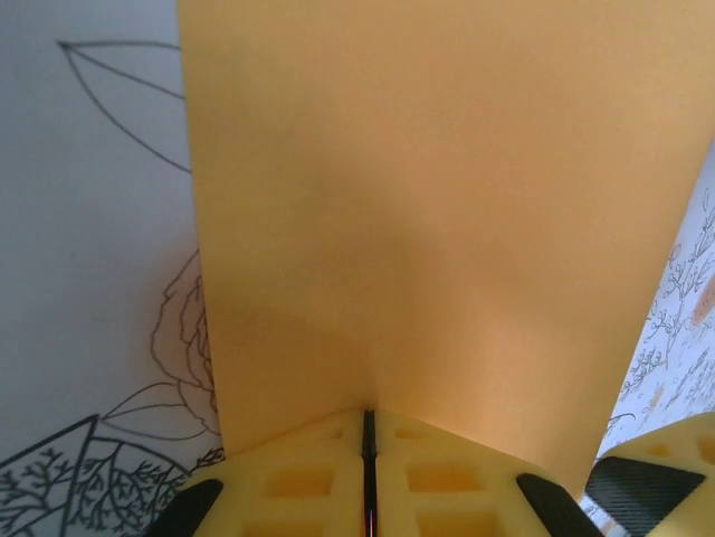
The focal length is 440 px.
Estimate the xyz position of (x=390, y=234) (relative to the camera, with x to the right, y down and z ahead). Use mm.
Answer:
(5, -6, 75)

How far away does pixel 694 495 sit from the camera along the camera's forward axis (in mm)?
107

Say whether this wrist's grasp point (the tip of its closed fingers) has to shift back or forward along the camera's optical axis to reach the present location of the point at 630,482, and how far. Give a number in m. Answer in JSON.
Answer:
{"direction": "forward", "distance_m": 0.021}

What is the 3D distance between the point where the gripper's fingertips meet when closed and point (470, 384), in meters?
0.030

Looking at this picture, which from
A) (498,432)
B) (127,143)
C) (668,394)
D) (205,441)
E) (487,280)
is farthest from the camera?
(668,394)

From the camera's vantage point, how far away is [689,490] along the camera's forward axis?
0.351 feet

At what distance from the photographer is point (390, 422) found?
82 mm

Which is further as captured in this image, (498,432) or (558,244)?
(498,432)

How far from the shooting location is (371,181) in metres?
0.069

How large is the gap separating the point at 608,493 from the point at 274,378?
0.105 meters

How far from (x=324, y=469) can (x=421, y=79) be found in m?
0.063

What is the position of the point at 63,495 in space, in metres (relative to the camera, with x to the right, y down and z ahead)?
(-0.042, 0.032, 0.061)

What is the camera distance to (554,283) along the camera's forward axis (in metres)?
0.113

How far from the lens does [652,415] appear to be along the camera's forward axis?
265mm

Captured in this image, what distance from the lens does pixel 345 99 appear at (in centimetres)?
6.1

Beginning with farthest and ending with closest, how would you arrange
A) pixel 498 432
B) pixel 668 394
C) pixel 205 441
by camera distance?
1. pixel 668 394
2. pixel 498 432
3. pixel 205 441

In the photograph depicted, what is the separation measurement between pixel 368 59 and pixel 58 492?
0.074 meters

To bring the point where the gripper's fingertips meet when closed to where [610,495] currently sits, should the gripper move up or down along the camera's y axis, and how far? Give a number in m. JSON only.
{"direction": "down", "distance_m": 0.028}

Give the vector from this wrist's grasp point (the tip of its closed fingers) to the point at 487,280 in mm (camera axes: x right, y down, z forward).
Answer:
(26, -32, 2)

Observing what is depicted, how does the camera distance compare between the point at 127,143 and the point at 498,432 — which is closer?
the point at 127,143

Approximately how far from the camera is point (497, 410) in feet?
0.401

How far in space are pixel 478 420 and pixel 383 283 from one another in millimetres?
62

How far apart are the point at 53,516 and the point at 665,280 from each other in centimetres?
20.9

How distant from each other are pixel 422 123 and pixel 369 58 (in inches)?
0.56

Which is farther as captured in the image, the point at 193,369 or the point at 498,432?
the point at 498,432

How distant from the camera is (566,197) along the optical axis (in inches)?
3.95

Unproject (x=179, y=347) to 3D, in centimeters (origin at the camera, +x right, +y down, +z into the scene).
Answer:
(-2.6, 1.1, 6.3)
